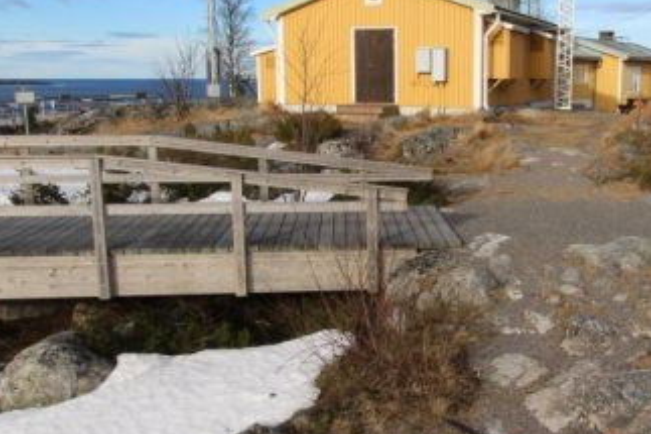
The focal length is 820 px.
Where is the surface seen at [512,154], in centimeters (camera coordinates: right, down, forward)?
(379, -126, 1614)

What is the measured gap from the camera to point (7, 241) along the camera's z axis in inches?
380

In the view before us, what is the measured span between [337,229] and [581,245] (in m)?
2.94

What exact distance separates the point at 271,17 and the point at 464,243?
54.7 feet

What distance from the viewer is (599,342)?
6.85 metres

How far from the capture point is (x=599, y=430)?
5.46 meters

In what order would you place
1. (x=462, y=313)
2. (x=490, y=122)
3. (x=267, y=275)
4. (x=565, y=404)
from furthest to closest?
(x=490, y=122) → (x=267, y=275) → (x=462, y=313) → (x=565, y=404)

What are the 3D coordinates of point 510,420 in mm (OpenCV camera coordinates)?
(1345, 1467, 5791)

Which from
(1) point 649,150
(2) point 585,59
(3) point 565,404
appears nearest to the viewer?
(3) point 565,404

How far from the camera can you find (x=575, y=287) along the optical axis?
316 inches

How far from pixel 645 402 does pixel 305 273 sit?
421 centimetres

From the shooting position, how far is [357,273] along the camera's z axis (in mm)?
8686

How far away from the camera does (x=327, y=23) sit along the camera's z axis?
24.0m

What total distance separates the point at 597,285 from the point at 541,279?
1.90 feet

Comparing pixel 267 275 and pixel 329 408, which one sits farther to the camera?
pixel 267 275

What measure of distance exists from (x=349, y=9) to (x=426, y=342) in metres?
18.5

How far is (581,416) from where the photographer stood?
5.66m

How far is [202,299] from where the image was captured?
973 cm

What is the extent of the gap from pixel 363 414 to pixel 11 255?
4703 mm

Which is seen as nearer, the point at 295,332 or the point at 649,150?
the point at 295,332

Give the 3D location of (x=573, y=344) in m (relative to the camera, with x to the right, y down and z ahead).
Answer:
(2.15, 1.10, 6.87)

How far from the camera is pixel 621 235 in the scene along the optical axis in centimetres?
981

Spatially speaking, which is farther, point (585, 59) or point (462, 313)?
point (585, 59)
